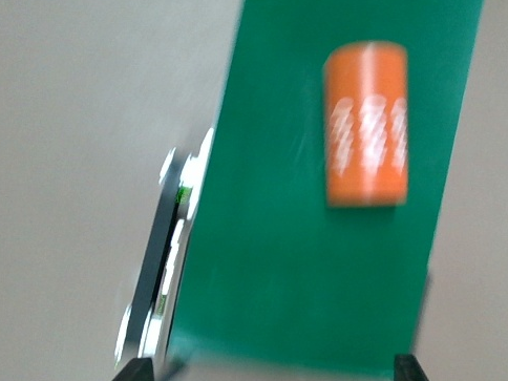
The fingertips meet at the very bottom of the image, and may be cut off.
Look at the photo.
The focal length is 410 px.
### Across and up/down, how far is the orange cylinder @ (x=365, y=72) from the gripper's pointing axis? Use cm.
right 4.5, up 13.3

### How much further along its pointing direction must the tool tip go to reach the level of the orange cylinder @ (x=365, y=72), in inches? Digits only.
2.9

